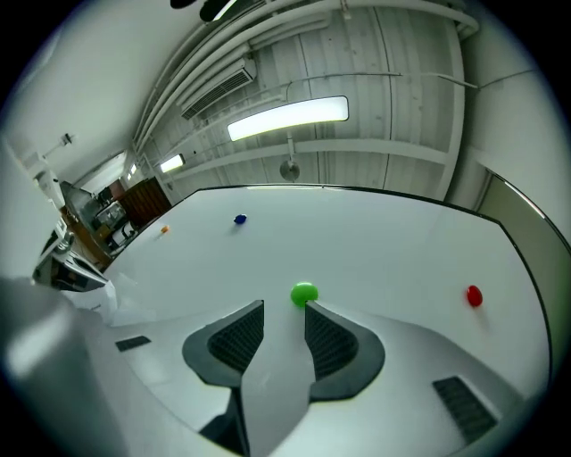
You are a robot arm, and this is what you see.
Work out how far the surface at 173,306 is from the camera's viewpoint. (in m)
0.152 m from the camera.

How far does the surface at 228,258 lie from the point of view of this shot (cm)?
Its depth is about 21.3 cm.

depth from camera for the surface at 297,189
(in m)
I'd estimate 0.376 m.

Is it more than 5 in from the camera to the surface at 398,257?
Yes

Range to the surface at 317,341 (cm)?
7.9 cm.

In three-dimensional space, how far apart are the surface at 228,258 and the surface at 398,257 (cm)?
Just about 26.2 cm.

